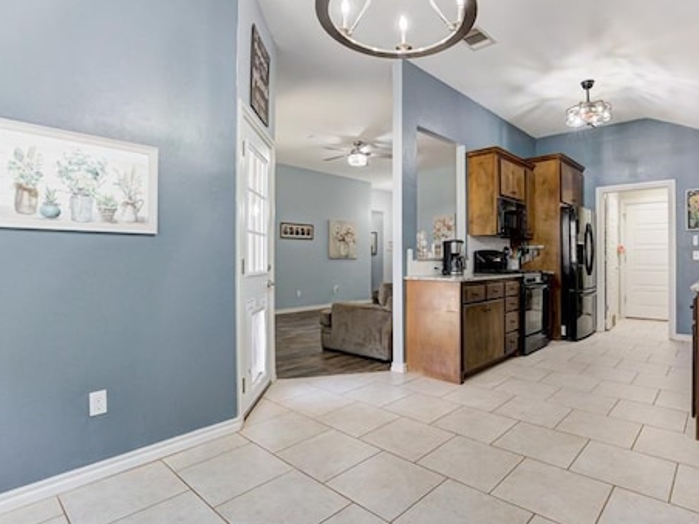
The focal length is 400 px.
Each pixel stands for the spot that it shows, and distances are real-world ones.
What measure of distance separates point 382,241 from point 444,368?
7341 mm

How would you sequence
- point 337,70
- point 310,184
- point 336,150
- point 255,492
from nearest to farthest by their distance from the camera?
point 255,492 < point 337,70 < point 336,150 < point 310,184

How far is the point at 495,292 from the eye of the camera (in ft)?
12.8

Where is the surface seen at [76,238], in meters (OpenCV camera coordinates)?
(-1.30, -0.11, 2.10)

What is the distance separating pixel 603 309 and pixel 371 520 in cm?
559

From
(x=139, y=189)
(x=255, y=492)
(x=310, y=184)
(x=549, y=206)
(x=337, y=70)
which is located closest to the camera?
(x=255, y=492)

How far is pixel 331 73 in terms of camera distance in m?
4.29

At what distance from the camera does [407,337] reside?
3.85 metres

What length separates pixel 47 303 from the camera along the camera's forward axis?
2014 mm

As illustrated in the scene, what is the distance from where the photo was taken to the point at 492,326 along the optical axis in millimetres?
3827

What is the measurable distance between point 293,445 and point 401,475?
71 cm

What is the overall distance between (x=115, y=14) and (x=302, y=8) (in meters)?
1.45

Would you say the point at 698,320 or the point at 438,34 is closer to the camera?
the point at 698,320

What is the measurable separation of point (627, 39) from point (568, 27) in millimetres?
544

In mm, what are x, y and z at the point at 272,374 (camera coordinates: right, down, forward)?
(-664, 1027, 3692)

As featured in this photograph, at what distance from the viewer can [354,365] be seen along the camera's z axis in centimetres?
416

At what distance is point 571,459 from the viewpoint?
203cm

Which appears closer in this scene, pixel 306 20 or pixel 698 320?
pixel 698 320

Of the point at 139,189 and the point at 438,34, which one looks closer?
the point at 139,189

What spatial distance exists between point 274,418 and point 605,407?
2.40 m

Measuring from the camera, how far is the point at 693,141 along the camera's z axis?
16.1 feet

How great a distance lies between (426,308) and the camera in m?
3.70

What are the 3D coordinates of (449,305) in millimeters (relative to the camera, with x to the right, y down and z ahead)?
(918, 392, 3501)
